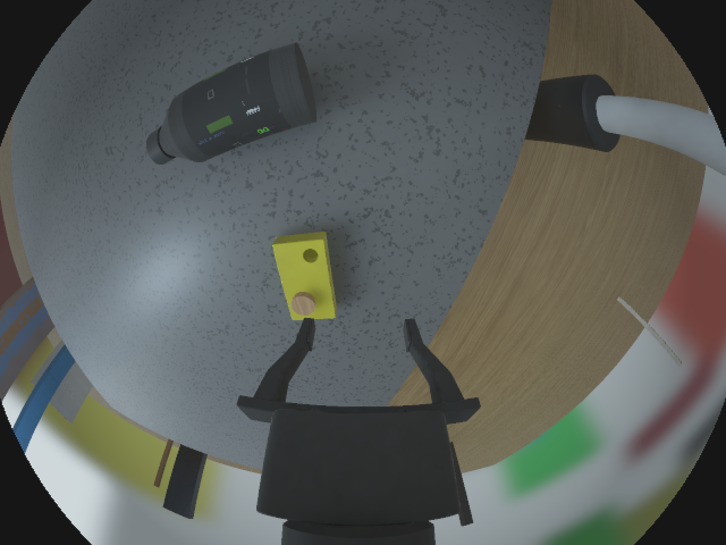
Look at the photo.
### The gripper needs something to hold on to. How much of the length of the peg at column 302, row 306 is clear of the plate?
Around 7 mm.

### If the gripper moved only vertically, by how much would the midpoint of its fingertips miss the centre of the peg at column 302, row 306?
Around 55 mm.

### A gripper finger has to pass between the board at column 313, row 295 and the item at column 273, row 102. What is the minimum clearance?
Around 81 mm.

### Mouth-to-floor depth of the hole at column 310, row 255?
Around 9 mm.

